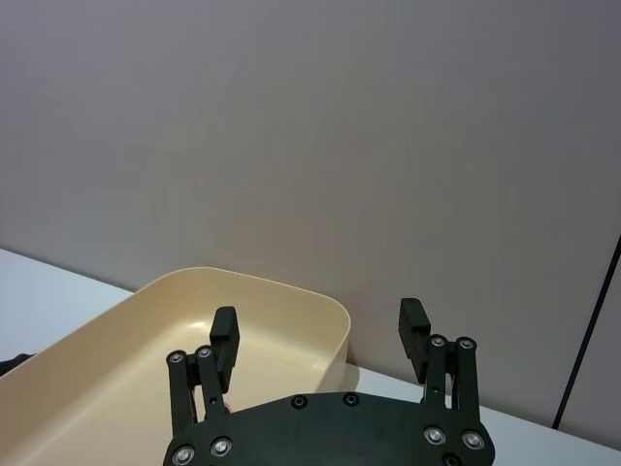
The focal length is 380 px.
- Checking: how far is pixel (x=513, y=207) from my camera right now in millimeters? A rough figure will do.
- approximately 293 millimeters
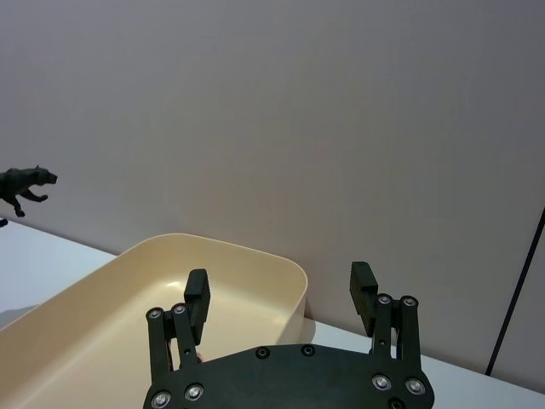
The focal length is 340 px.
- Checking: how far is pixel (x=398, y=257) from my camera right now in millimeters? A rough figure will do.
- approximately 347 millimeters
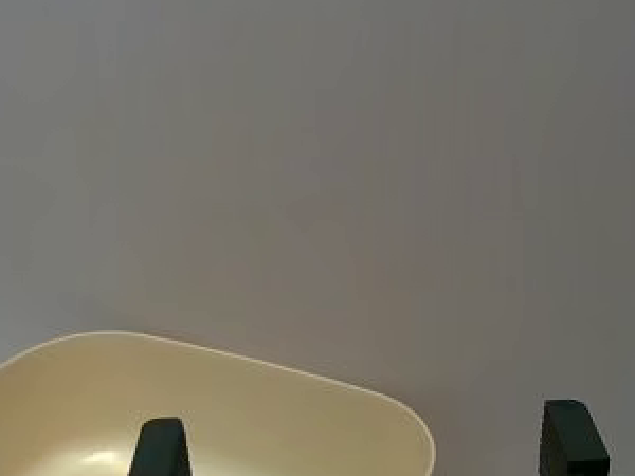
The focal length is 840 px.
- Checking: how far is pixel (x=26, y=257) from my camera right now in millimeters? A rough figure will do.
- approximately 506 millimeters
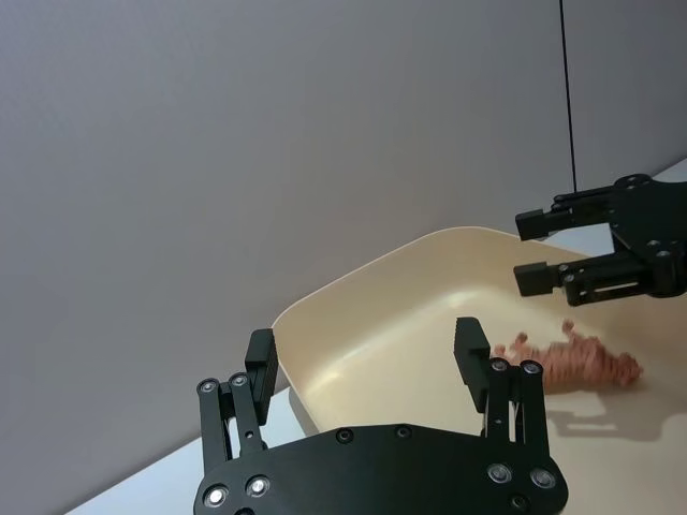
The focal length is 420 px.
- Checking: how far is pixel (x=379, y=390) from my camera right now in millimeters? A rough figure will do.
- approximately 375 millimeters
